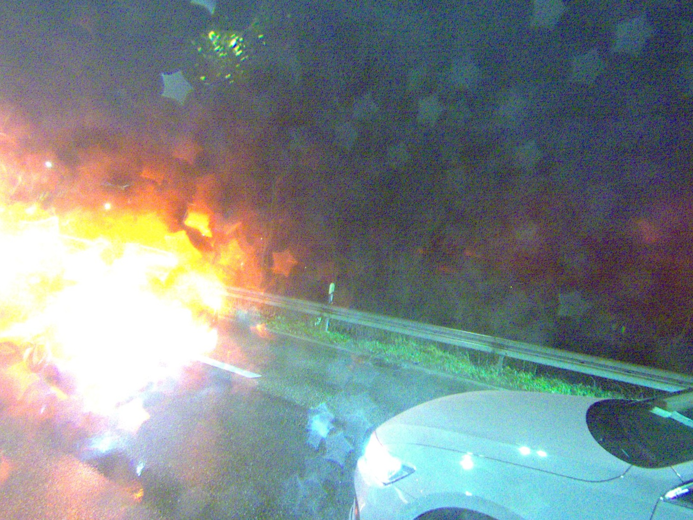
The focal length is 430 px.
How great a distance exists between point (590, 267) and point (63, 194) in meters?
43.0

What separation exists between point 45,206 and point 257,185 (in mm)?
27093

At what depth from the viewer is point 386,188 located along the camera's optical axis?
45.4ft

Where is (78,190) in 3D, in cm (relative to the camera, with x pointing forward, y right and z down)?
(3428, -2124, -528)

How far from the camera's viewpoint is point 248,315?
11.7m

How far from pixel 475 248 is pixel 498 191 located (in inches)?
99.6

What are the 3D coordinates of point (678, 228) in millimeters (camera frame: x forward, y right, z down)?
(13081, 10246, -943)

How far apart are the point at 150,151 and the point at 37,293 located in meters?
40.0

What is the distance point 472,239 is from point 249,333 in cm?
729

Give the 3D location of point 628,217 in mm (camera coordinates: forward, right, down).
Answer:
(13340, 8842, -1273)

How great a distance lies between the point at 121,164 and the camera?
35616 millimetres

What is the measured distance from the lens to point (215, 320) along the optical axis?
5141 mm

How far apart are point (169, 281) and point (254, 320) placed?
6.11m

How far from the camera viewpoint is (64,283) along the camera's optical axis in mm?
4511

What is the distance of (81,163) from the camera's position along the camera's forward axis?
3431 centimetres

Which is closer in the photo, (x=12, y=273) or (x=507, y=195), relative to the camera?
(x=12, y=273)

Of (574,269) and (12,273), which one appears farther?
(574,269)

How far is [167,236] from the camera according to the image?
20.4 meters

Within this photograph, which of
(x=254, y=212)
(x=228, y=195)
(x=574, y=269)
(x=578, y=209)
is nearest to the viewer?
(x=254, y=212)

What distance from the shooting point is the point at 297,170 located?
52.9 ft

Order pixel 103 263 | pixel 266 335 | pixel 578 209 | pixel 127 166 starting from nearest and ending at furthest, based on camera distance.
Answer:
pixel 103 263 < pixel 266 335 < pixel 578 209 < pixel 127 166

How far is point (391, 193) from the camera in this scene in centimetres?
1522

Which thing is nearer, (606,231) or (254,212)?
(254,212)
